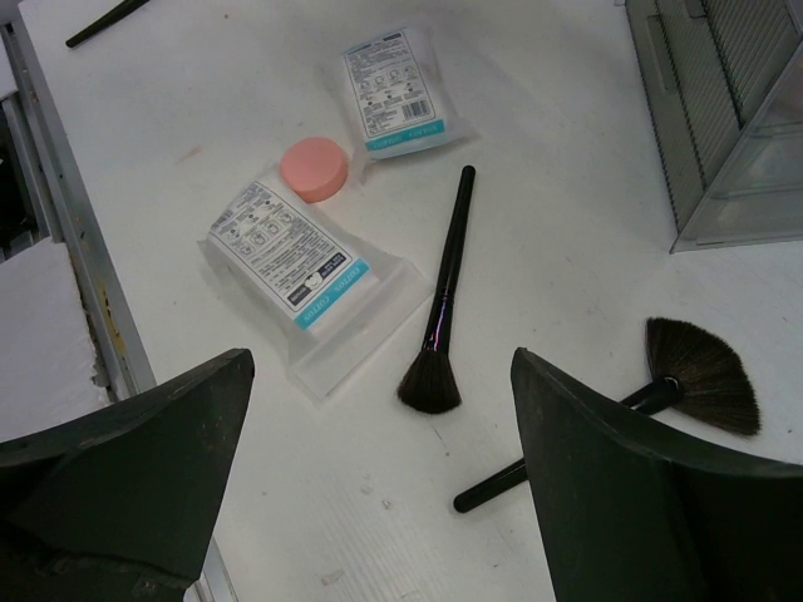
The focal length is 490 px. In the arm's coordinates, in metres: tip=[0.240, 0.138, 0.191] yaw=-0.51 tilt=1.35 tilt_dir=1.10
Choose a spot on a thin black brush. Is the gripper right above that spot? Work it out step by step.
Thin black brush: pixel (428, 389)
Where the gripper would land: (438, 457)
Gap right in the image ≈ -0.005 m
Gap up in the image ≈ 0.042 m
Image right, in the arm's axes = (cos(yaw), sin(yaw)) = (cos(-0.51), sin(-0.51)) = (0.873, -0.488)
Image up, in the arm's axes = (-sin(yaw), cos(yaw)) = (0.488, 0.873)
Move = gap right × image right + gap up × image up = -0.005 × (0.873, -0.488) + 0.042 × (0.488, 0.873) = (0.016, 0.039) m
Goal = tip + move = (0.240, 0.138) + (0.016, 0.039) = (0.256, 0.177) m
Distance to move = √(0.016² + 0.039²) = 0.042 m
Lined up (within 0.02 m)? 0.042 ≥ 0.02, so no
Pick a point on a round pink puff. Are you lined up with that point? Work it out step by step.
Round pink puff: pixel (314, 168)
Where the gripper would land: (438, 457)
Gap right in the image ≈ -0.094 m
Gap up in the image ≈ 0.225 m
Image right, in the arm's axes = (cos(yaw), sin(yaw)) = (cos(-0.51), sin(-0.51)) = (0.873, -0.488)
Image up, in the arm's axes = (-sin(yaw), cos(yaw)) = (0.488, 0.873)
Move = gap right × image right + gap up × image up = -0.094 × (0.873, -0.488) + 0.225 × (0.488, 0.873) = (0.028, 0.242) m
Goal = tip + move = (0.240, 0.138) + (0.028, 0.242) = (0.268, 0.380) m
Distance to move = √(0.028² + 0.242²) = 0.244 m
Lined up (within 0.02 m)? 0.244 ≥ 0.02, so no
